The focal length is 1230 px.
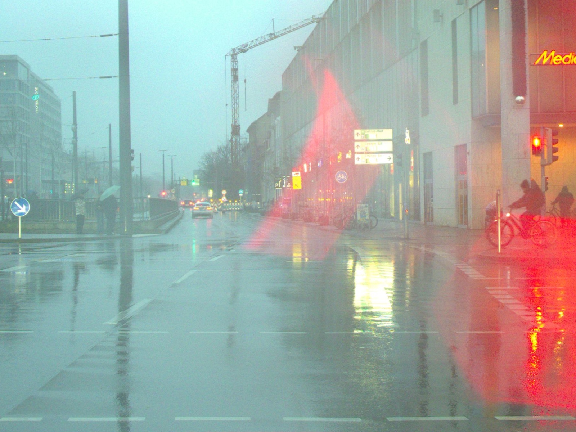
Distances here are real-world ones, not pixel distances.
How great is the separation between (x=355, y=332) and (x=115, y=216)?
45.8 ft

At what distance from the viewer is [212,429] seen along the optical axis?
25.7 feet

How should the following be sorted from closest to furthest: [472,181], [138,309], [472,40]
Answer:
[138,309] → [472,40] → [472,181]

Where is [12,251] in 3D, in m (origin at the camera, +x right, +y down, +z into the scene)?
(-8.77, 1.13, 39.16)

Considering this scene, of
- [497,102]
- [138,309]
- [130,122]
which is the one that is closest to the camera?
[138,309]

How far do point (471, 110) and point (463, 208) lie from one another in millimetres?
4577

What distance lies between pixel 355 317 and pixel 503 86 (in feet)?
45.4

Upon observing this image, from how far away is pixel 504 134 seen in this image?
51.0 metres

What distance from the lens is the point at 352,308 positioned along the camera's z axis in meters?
56.7

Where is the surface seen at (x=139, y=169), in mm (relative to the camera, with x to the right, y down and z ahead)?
(-5517, -1725, 45659)

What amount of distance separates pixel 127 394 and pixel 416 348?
1898 inches

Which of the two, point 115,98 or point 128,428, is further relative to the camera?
point 115,98

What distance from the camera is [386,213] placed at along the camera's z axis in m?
56.9

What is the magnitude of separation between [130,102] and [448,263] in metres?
18.2

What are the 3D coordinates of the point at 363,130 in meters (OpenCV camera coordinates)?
(3.79, -4.25, 62.01)

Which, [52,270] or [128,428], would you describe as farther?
[52,270]

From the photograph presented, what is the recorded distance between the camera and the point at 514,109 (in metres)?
45.6

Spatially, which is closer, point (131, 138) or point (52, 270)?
point (52, 270)

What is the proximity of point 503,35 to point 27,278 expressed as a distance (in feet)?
69.1

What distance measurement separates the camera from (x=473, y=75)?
5263cm

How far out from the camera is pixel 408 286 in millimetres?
56928

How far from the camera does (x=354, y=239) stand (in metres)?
57.0

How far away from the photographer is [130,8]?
4550 cm
